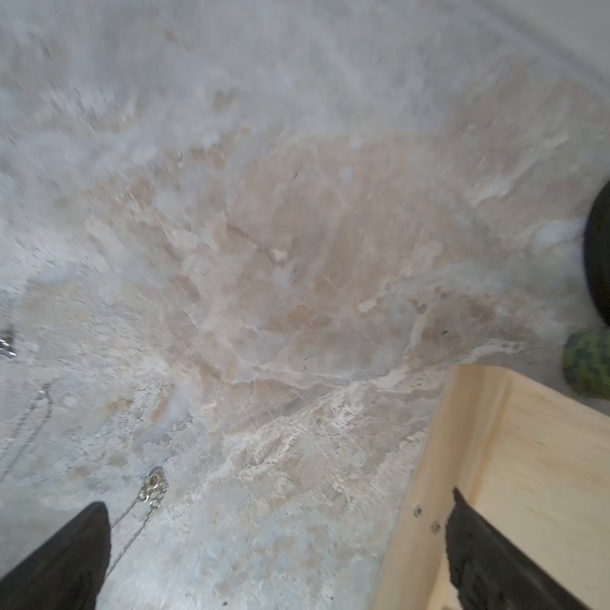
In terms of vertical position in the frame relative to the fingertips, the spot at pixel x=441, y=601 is further down.
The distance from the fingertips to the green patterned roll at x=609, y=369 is 19.7 cm.
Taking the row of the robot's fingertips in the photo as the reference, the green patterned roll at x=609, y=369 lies above it.
